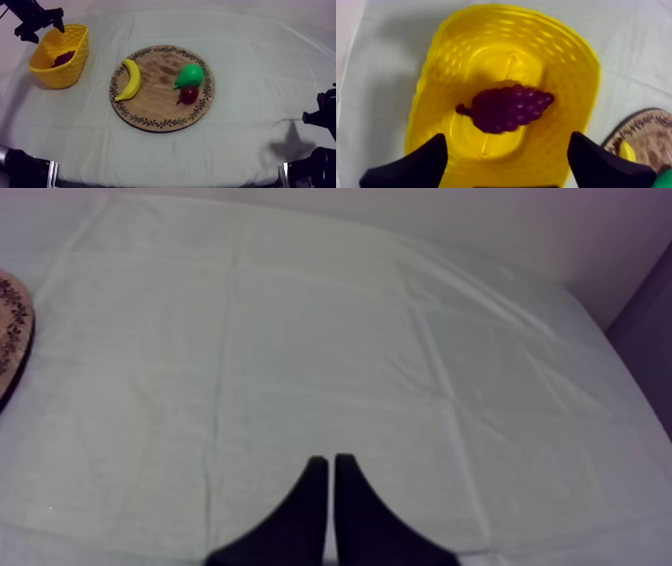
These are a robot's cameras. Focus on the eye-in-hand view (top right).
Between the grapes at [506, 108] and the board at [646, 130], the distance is 304 mm.
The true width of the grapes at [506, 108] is 62 mm.
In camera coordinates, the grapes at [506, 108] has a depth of 257 mm.
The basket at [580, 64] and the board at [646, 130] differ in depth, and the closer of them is the basket.
